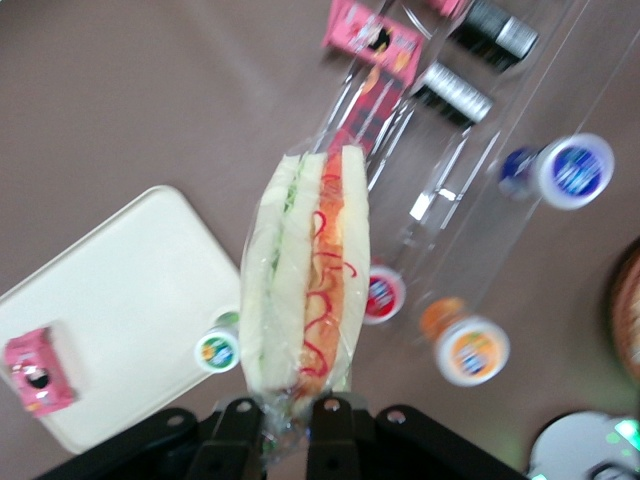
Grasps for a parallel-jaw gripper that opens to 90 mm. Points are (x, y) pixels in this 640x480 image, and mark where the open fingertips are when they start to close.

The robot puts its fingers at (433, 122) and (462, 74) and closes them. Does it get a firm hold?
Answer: Yes

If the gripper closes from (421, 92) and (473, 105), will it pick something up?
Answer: No

